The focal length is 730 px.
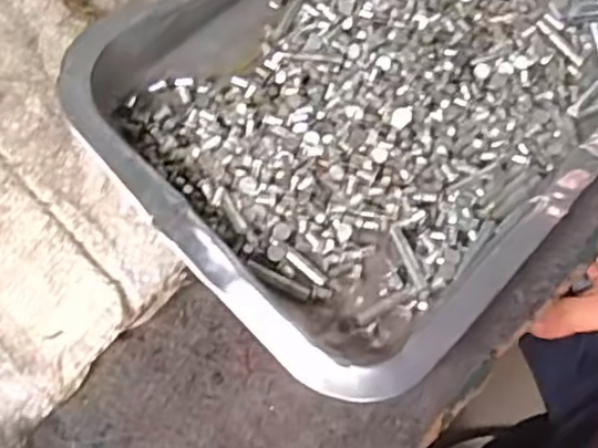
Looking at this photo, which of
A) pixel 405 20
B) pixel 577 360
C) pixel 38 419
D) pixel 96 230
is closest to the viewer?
pixel 38 419

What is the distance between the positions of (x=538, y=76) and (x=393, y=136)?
0.075 meters

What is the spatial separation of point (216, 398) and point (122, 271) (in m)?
0.061

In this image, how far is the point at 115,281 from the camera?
11.37 inches

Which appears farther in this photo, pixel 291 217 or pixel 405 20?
pixel 405 20

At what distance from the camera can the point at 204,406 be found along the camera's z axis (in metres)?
0.277

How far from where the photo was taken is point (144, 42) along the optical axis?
29.9cm

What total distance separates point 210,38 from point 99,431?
170 mm

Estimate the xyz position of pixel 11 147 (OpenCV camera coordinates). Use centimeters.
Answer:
(-12.1, -3.2, 30.7)

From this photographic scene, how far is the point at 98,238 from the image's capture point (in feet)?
0.970

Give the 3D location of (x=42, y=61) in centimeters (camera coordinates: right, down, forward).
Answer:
(-11.4, -7.2, 32.0)

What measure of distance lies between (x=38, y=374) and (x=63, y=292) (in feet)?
0.104

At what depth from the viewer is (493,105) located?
1.054ft

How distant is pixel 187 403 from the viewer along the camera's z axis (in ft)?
0.909

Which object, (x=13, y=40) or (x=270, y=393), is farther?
(x=13, y=40)

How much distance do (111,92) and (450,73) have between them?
0.147 metres

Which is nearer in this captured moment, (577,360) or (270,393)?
(270,393)

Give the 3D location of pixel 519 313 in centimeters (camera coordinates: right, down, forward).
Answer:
(8.9, 3.5, 30.0)

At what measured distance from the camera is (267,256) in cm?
28.7

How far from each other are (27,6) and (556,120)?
0.796 ft

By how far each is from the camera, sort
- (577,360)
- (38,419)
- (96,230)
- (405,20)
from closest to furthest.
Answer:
1. (38,419)
2. (96,230)
3. (405,20)
4. (577,360)

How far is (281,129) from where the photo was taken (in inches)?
12.00

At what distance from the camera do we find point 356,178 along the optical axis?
29.8 cm
